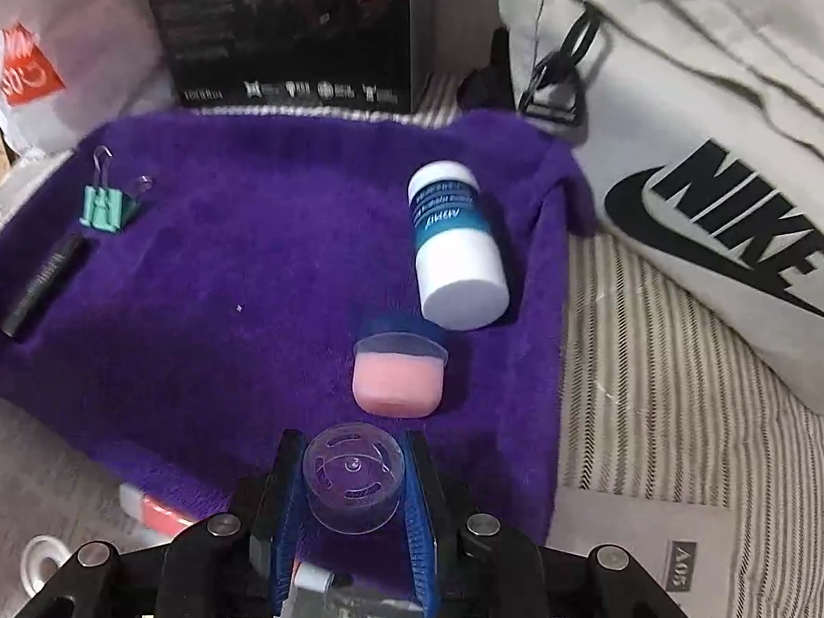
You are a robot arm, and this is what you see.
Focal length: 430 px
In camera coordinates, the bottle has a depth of 0.16 meters.
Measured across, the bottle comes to 0.03 meters.
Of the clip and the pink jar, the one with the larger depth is the clip.
